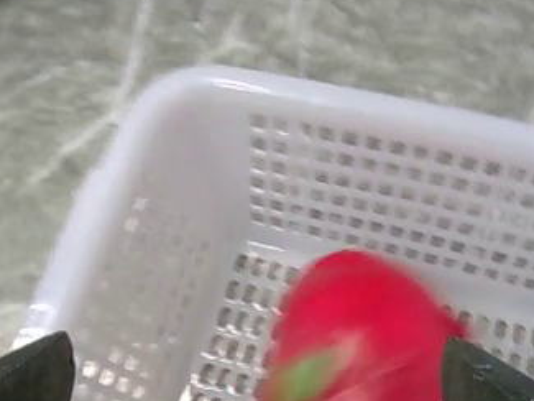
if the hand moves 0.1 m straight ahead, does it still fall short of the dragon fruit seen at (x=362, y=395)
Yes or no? no
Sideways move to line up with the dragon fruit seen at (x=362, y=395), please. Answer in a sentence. I need to move sideways to line up with the dragon fruit seen at (x=362, y=395), and the move is 0.039 m to the right.
